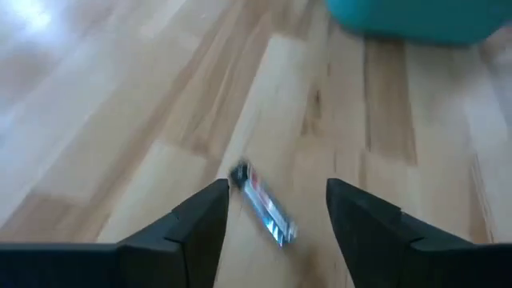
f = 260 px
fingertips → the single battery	4.2 centimeters
